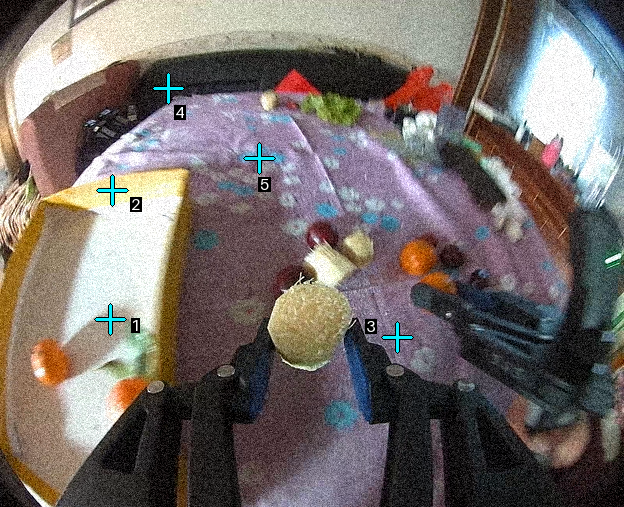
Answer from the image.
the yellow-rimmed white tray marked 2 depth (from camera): 19 centimetres
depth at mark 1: 14 centimetres
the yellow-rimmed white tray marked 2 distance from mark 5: 20 centimetres
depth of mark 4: 97 centimetres
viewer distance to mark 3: 18 centimetres
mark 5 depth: 30 centimetres
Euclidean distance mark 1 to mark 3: 24 centimetres
